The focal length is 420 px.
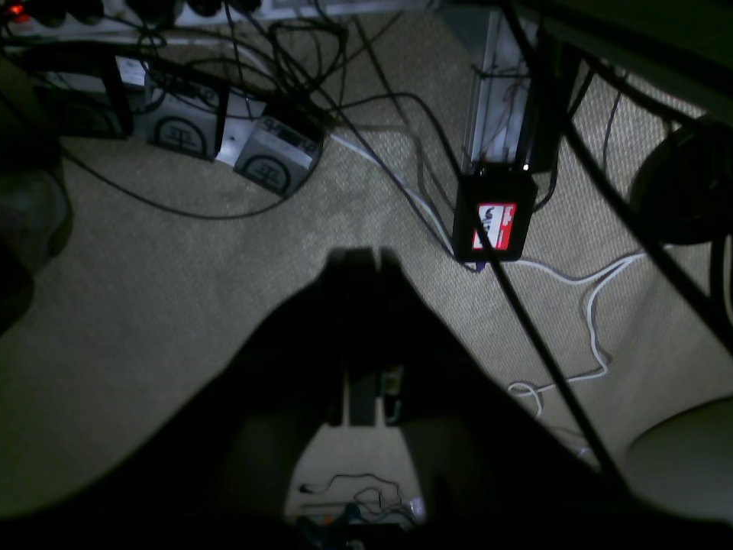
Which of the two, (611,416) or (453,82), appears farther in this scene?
(611,416)

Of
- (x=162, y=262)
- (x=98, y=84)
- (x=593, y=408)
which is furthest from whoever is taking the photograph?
(x=593, y=408)

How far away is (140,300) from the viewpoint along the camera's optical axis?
77.2cm

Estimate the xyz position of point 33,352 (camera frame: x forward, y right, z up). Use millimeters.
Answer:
(871, -719, -167)

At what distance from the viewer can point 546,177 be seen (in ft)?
1.993

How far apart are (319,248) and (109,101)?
1.159 feet

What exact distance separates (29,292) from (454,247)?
2.176 ft

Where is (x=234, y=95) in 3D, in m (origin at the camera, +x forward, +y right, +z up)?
(0.532, -0.171, 0.231)

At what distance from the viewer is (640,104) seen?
0.579 meters

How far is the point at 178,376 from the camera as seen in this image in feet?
3.028

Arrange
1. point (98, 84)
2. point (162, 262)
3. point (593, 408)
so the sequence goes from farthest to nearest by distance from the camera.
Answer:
point (593, 408) → point (162, 262) → point (98, 84)

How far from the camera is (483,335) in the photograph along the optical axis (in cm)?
83.7

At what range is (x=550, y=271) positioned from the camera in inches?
30.02

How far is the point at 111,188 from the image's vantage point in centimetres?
62.7

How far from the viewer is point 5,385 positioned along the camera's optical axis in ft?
3.099

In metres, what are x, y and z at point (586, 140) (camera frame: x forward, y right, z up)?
(0.614, 0.321, 0.197)

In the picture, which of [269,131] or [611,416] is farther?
[611,416]

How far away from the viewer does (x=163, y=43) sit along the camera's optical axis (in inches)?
19.38

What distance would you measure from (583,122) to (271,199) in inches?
18.45

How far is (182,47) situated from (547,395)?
3.183 ft

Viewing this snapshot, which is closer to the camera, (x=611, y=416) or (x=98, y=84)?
(x=98, y=84)

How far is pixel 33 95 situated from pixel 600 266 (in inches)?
35.85

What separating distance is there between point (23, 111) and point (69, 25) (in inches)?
8.49
